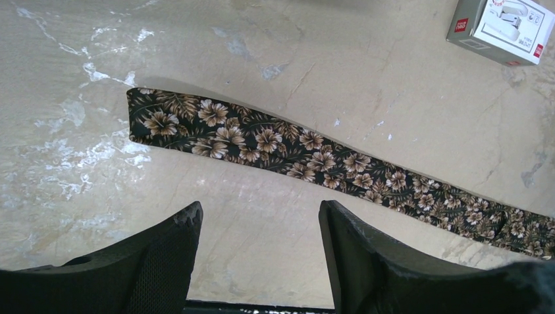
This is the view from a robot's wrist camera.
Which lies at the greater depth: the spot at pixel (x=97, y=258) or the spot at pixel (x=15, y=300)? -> the spot at pixel (x=97, y=258)
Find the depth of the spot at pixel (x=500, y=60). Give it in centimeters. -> 33.1cm
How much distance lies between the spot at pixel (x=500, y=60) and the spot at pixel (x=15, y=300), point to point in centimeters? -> 44.2cm
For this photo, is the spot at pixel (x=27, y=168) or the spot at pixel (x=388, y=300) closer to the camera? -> the spot at pixel (x=388, y=300)
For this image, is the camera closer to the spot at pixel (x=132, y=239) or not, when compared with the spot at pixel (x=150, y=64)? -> yep
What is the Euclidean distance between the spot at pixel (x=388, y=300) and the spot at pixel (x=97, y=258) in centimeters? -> 7.8cm
